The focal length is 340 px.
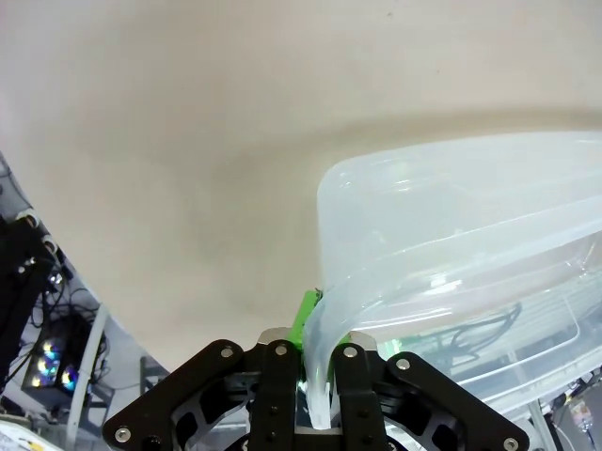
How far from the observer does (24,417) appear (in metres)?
1.045

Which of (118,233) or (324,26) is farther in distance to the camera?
(118,233)

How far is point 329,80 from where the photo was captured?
16.4 centimetres

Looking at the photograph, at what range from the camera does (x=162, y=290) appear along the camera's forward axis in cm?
22.8

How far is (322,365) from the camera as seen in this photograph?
4.35 inches

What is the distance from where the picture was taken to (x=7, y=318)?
72.8 cm

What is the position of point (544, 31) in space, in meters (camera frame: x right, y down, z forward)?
(0.171, -0.137, 0.157)

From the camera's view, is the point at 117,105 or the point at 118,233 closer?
the point at 117,105

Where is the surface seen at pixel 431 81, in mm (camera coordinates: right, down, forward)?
(79, -87, 173)

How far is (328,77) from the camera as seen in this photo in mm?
163

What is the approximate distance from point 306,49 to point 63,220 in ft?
0.559

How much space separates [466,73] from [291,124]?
112 mm

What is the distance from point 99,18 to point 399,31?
150 mm

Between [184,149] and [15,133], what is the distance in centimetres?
10.2

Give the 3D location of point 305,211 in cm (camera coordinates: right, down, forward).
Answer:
(0.7, -1.3, 20.9)

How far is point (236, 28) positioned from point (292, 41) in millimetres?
28

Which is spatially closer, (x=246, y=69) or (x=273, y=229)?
(x=246, y=69)

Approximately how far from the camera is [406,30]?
6.00 inches

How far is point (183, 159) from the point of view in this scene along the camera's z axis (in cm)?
17.4

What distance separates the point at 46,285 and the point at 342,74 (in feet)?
4.068

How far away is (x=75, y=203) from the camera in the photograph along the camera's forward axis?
0.172 metres
